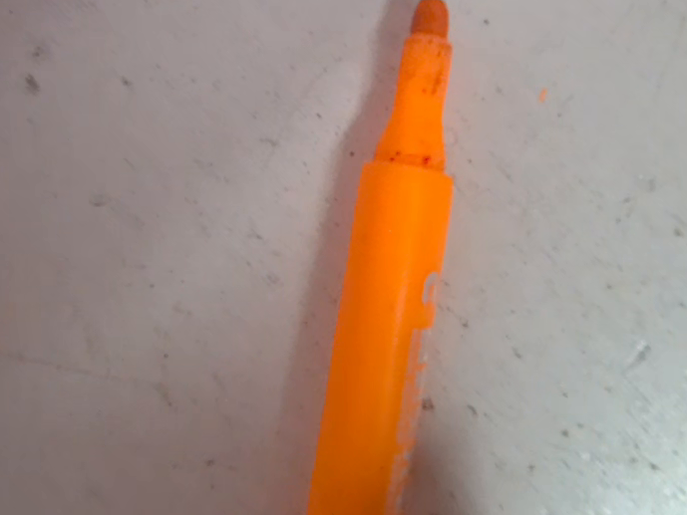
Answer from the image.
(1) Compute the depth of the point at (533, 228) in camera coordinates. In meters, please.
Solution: Looks like 0.111 meters.
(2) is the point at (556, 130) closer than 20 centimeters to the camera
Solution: yes
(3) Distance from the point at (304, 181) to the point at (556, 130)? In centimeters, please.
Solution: Looks like 4.3 centimeters.
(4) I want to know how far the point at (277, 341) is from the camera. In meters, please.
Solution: 0.115 meters from the camera.
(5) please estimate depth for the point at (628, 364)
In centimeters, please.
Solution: Roughly 11.1 centimeters from the viewpoint.
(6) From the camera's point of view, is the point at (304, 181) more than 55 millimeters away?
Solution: yes
